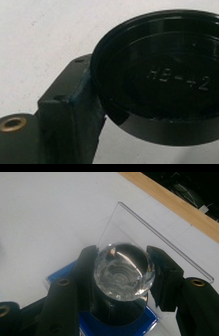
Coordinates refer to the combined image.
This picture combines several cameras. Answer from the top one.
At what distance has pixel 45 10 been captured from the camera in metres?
0.220

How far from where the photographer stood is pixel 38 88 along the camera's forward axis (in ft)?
0.596

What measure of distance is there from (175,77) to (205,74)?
1.2 centimetres

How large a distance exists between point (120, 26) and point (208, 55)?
3.7cm

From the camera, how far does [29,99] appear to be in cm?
17.9

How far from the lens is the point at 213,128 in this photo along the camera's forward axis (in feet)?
0.246

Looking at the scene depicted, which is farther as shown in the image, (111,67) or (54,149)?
(111,67)

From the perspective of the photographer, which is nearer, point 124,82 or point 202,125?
point 202,125

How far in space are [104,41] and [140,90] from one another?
23 millimetres

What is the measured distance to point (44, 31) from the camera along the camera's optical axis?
0.683ft

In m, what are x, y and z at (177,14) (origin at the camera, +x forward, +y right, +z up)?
(0.109, 0.028, 0.028)

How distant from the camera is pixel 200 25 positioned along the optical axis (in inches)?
4.23

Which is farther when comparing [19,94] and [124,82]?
[19,94]

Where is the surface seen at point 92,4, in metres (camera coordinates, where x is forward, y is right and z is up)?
(0.209, -0.012, 0.058)

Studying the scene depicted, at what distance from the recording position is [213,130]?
76 millimetres

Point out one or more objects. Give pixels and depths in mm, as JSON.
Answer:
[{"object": "round black cap", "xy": [180, 75], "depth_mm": 102}]

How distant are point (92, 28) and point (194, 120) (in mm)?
138

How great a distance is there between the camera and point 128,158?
5.52 inches
